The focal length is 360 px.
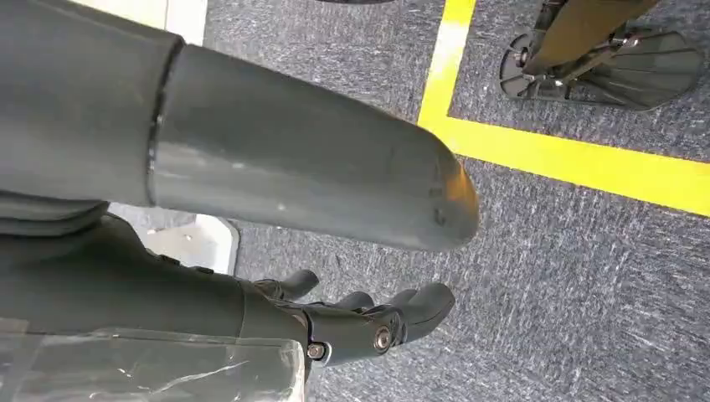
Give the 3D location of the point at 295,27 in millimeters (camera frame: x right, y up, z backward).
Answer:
(-153, 454, -919)

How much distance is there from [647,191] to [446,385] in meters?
0.46

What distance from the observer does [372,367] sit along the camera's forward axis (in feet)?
2.58

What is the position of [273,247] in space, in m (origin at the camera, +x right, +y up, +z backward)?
(-0.230, -0.118, -1.011)

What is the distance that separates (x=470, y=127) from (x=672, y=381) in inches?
17.36

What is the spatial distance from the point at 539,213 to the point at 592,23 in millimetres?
332

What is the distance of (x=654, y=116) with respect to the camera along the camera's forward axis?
450mm

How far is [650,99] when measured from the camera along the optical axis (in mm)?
444

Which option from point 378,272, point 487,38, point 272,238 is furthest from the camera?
point 272,238

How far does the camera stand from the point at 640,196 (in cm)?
46.2

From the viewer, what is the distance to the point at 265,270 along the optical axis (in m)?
1.03

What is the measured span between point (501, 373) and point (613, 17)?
0.54 m

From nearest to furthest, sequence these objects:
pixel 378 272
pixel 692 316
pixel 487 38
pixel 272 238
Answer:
pixel 692 316 → pixel 487 38 → pixel 378 272 → pixel 272 238

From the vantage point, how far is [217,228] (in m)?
1.16

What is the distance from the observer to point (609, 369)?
1.629 ft

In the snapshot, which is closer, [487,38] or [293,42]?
[487,38]

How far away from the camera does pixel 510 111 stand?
0.57 meters

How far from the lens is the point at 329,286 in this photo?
86.8 cm

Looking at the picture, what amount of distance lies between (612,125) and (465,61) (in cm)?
24.9

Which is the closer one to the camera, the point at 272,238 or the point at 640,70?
the point at 640,70

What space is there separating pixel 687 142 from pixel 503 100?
0.778ft

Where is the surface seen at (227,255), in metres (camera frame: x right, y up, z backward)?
(-0.401, -0.158, -1.127)
